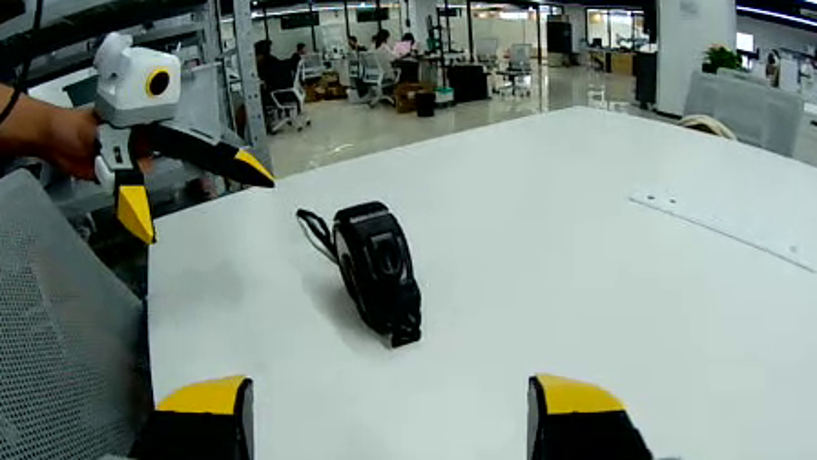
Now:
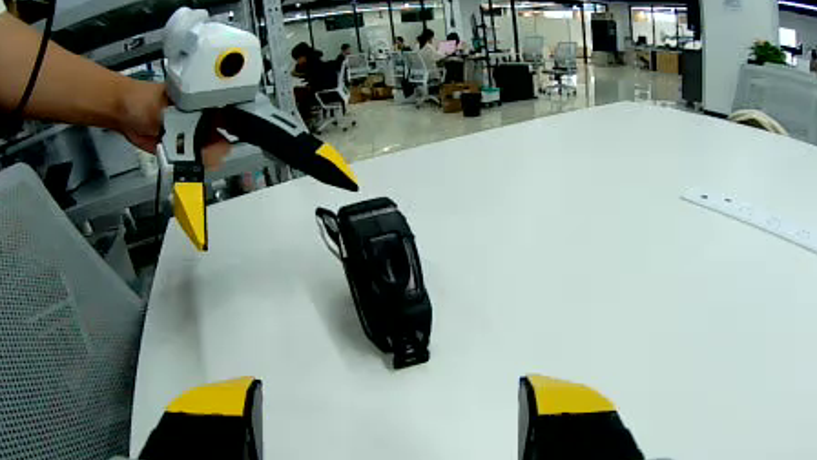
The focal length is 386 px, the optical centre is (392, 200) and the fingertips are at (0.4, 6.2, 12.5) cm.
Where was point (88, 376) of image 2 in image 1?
[103, 373]
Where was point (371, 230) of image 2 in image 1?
[370, 230]
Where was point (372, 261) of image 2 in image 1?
[373, 256]
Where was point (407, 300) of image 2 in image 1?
[401, 288]
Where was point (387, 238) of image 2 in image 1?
[385, 236]
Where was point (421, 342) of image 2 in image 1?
[413, 323]
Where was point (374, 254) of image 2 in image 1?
[375, 250]
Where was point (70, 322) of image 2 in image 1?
[73, 322]
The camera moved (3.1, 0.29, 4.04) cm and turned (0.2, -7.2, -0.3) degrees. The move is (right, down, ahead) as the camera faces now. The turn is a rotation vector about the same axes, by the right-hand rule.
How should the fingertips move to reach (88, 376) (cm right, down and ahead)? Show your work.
Match in image 1: (103, 373)
Lens distortion: too large to triangulate
Depth by eye ≈ 19.3 cm
Right of the camera ≈ -22.1 cm
Down from the camera ≈ 12.8 cm
Offset = (right, down, depth) - fingertips = (-22.1, 12.8, 19.3) - (0.4, 6.2, 12.5) = (-22.5, 6.6, 6.8) cm
Would closing now pinch that exact spot? no
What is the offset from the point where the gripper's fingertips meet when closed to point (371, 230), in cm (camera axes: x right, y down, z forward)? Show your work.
Match in image 1: (370, 230)
Lens distortion: small
Corrected for the turn = (370, 230) rotated by (-0.2, 7.2, 0.3) degrees = (418, 231)
Shift in x = 418 - 371 = 47 px
Pixels from centre = 418 - 392 = 26 px
Depth = (focal length * move right - pixels from centre * move ahead) / shift = (386 * 3.1 - 26 * 4.04) / 47 = (1196.6 - 105.04) / 47 = 1091.56 / 47 = 23.2 cm
Right of the camera = (x - centre x) * depth / focal length = (371 - 392) * 23.2 / 386 = -1.3 cm
Down from the camera = (y - centre y) * depth / focal length = (230 - 200) * 23.2 / 386 = 1.8 cm
Offset = (right, down, depth) - fingertips = (-1.3, 1.8, 23.2) - (0.4, 6.2, 12.5) = (-1.7, -4.4, 10.7) cm
Would closing now pinch that exact spot? no
